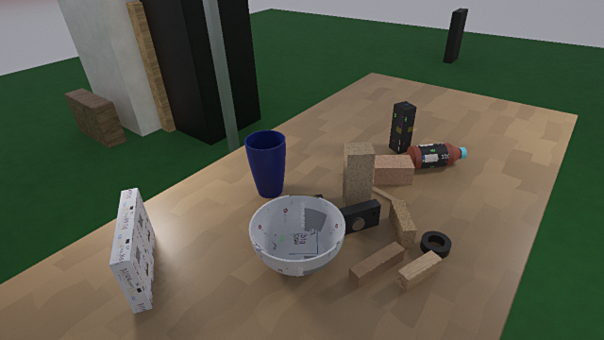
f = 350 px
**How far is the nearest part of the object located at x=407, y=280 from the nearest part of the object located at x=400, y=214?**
About 41 mm

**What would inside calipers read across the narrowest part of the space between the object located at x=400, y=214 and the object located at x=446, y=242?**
About 13 mm

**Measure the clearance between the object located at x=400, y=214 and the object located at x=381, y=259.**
About 18 mm

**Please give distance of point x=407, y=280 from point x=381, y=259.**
About 57 mm

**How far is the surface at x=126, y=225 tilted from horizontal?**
About 0°

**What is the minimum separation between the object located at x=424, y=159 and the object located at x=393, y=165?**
About 12 mm

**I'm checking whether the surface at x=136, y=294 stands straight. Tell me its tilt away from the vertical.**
About 0°

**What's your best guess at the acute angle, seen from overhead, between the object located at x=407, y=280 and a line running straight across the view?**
About 32°

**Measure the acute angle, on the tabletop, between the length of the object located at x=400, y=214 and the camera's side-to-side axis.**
About 87°

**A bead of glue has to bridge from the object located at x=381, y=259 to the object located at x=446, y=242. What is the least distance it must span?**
About 47 mm

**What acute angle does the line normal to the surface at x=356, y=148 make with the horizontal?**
About 90°

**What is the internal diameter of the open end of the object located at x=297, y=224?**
About 170 mm

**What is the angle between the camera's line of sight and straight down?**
About 56°

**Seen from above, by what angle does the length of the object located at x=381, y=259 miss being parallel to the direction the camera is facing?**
About 58°

